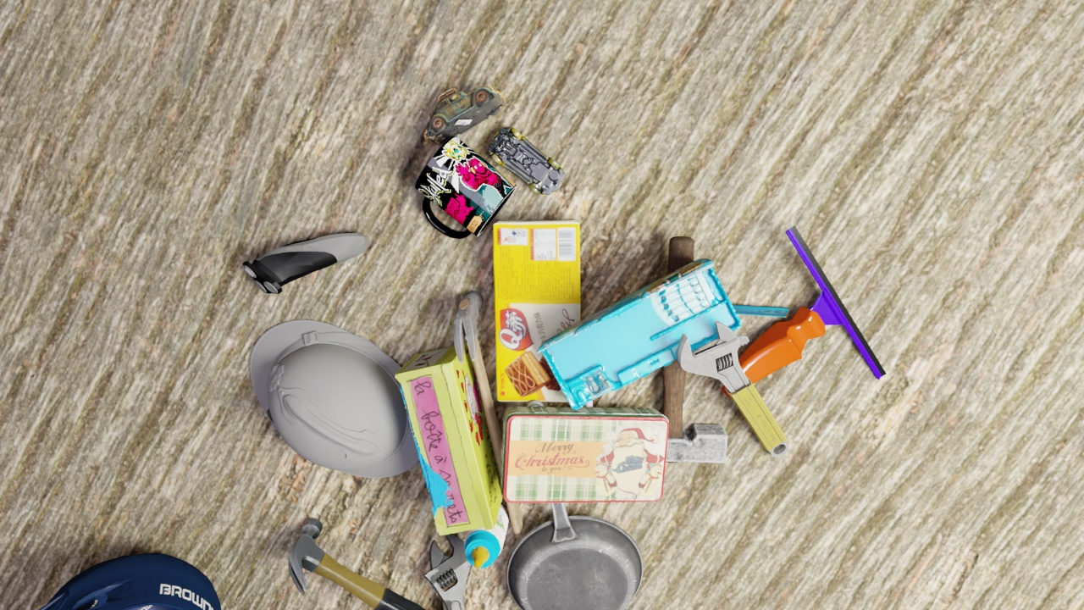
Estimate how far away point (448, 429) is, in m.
0.960
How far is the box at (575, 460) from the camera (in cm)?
96.4
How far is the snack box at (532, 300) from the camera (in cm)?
99.7
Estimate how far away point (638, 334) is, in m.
0.847
